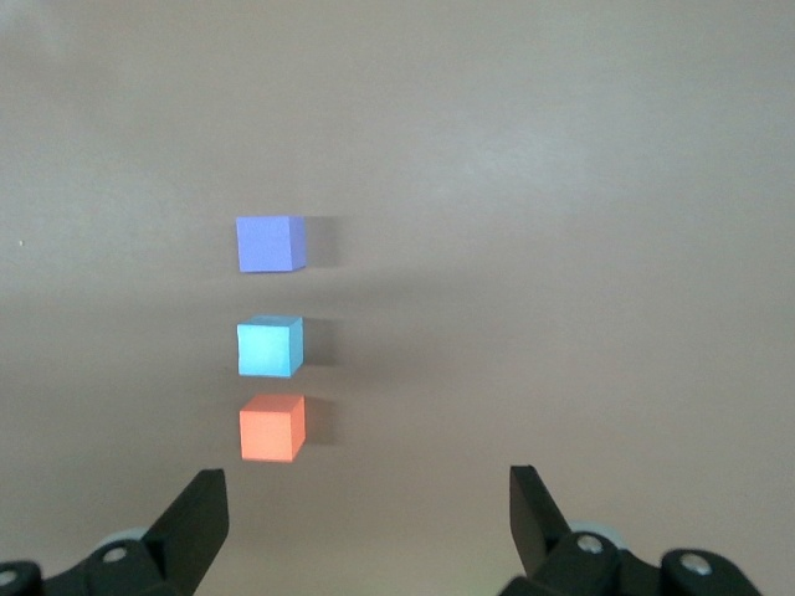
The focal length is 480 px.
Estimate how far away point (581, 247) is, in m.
0.557
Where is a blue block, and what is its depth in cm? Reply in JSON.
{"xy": [271, 241], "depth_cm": 52.1}
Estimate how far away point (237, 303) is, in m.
0.604
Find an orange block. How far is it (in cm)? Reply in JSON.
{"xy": [271, 419], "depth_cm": 56.5}
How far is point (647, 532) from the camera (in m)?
0.616
